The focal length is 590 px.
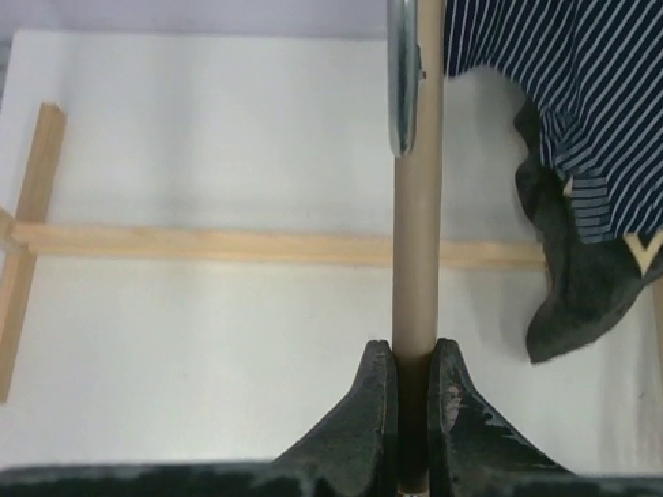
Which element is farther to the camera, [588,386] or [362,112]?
[362,112]

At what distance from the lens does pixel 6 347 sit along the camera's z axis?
526 millimetres

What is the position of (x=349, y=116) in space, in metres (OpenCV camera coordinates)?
(0.021, -0.134, 0.613)

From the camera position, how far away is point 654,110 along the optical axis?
0.919 feet

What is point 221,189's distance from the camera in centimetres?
58.6

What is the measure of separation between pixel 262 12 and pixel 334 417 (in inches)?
23.24

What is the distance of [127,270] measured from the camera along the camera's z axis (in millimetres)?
559

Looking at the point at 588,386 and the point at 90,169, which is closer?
the point at 588,386

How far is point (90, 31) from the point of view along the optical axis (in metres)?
0.65

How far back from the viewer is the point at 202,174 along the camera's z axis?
59.1cm

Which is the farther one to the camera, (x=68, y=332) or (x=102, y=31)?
(x=102, y=31)

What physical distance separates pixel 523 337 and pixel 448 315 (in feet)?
0.24

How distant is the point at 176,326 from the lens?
1.770 feet

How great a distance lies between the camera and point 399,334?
12.8 centimetres

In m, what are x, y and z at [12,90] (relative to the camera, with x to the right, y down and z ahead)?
(-0.301, -0.151, 0.626)

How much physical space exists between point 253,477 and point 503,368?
0.52 metres

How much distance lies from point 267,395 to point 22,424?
19.5 cm

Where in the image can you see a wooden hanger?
[417, 262]
